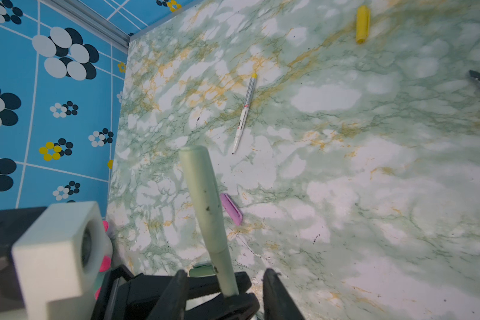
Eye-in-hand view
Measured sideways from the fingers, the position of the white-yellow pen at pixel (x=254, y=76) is 5.4 centimeters to the right.
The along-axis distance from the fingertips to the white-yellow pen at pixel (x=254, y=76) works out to 29.4 centimeters.
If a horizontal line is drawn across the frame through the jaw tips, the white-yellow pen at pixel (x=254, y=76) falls above it.
